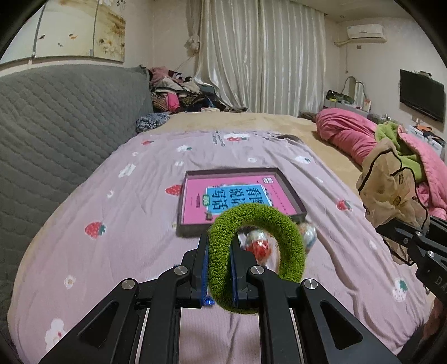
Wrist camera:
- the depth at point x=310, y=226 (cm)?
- ~31.2cm
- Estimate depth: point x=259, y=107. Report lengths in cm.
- ~253.4cm
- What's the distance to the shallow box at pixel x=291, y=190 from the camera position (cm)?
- ~47.2cm
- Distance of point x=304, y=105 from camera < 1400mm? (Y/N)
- N
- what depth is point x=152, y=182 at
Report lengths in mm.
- ~534mm
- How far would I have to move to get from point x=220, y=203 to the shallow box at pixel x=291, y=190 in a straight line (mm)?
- ~208mm
